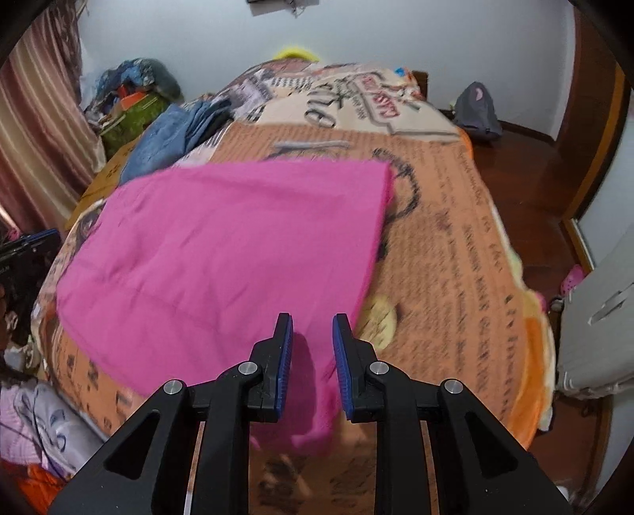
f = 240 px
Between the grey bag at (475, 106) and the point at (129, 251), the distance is 167.7 centimeters.
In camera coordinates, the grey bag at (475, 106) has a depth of 98.2 centimeters.
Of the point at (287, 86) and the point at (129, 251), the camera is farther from the point at (287, 86).
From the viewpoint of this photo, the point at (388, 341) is 16.0 centimeters away.
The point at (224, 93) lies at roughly 63.6 centimeters from the camera.
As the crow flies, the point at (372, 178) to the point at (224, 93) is 72.8 centimeters.
